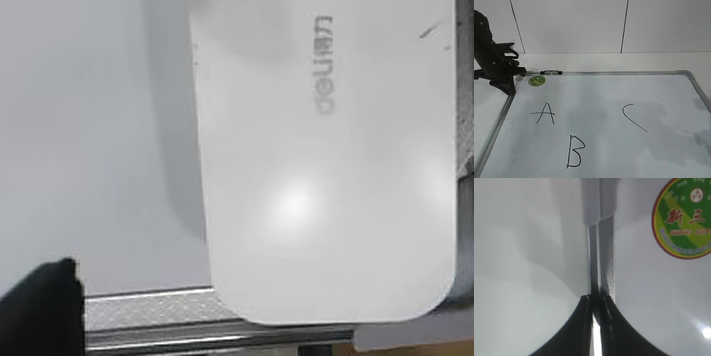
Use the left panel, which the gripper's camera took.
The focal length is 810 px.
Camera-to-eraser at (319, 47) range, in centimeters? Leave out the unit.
19.5
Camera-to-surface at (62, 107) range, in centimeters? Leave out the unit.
23.9
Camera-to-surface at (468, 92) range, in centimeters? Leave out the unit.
22.5
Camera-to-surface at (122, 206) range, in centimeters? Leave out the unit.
24.5
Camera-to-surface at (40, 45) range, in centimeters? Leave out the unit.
23.6
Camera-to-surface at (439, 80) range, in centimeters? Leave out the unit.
19.3
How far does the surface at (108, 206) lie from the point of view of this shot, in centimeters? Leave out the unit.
24.5
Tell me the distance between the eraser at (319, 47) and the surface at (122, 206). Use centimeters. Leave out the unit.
8.4
